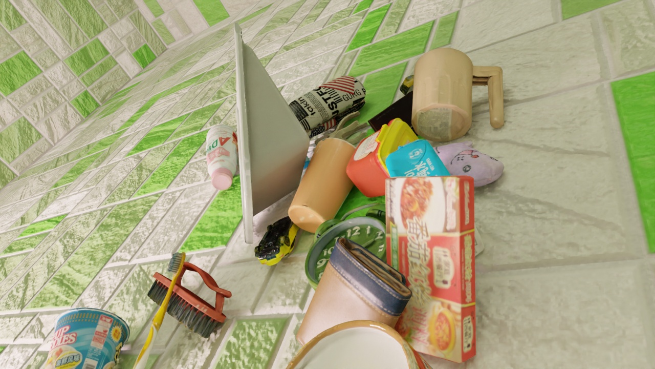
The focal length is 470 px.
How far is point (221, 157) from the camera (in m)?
0.930
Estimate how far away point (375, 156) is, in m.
0.589
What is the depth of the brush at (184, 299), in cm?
62.0
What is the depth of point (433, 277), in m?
0.396
